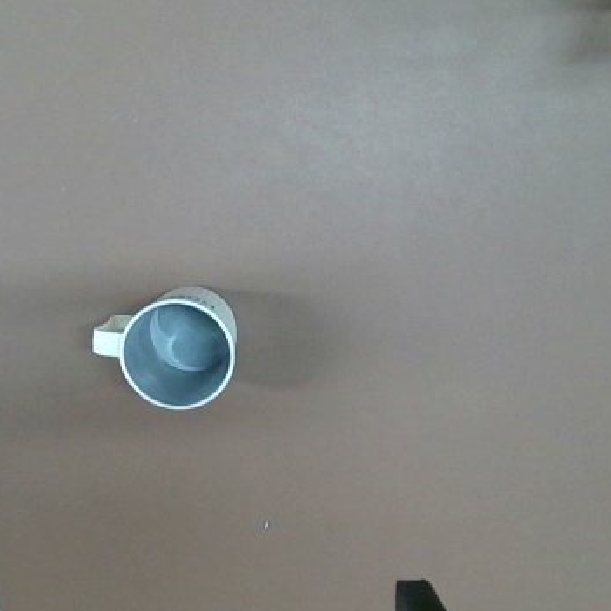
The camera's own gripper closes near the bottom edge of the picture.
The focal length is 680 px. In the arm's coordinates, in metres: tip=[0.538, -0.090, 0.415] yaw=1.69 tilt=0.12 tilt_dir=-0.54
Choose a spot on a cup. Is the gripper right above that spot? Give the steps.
Cup: at (176, 349)
Spot straight below the gripper: (262, 314)
Offset right in the image ≈ -0.072 m
Offset up in the image ≈ -0.027 m
Image right, in the arm's axes = (cos(yaw), sin(yaw)) = (cos(1.69), sin(1.69)) = (-0.119, 0.993)
Image up, in the arm's axes = (-sin(yaw), cos(yaw)) = (-0.993, -0.119)
Move = offset right × image right + offset up × image up = -0.072 × (-0.119, 0.993) + (-0.027) × (-0.993, -0.119) = (0.035, -0.068) m
Goal = tip + move = (0.538, -0.090) + (0.035, -0.068) = (0.573, -0.158) m
Distance to move = √(0.035² + (-0.068)²) = 0.076 m
Lined up (within 0.02 m)? 0.076 ≥ 0.02, so no
